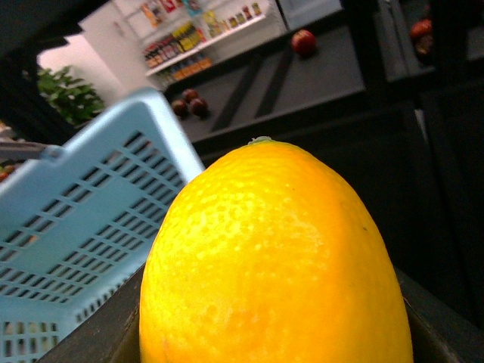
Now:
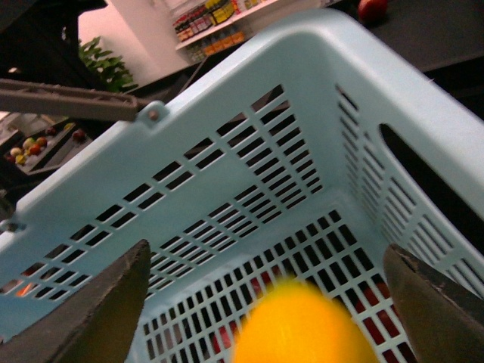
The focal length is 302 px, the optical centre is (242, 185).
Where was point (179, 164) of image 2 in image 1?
[80, 184]
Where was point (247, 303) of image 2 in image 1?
hidden
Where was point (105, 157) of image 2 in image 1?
[23, 182]
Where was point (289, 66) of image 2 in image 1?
[141, 120]
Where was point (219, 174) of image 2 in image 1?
[112, 190]
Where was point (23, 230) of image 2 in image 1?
out of view
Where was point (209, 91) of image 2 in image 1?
[89, 137]
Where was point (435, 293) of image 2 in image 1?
on the gripper
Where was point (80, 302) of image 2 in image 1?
on the gripper
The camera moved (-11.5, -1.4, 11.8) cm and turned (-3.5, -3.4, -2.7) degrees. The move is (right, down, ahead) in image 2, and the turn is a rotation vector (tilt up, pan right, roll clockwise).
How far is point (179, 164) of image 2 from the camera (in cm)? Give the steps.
In image 1: (80, 184)
Lens distortion: small
Without the rotation = (80, 184) rotated by (3.5, 3.4, 2.7) degrees = (103, 159)
Parallax in x = 103 - 179 = -76 px
Pixels from centre = 103 - 242 = -139 px
Depth = (focal length * move right - pixels from centre * move ahead) / parallax = (302 * (-11.5) - (-139) * 11.8) / (-76) = (-3473 - (-1640.2)) / (-76) = -1832.8 / (-76) = 24.1 cm
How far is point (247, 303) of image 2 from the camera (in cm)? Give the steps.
In image 1: hidden, so can't triangulate
Depth: about 32.9 cm
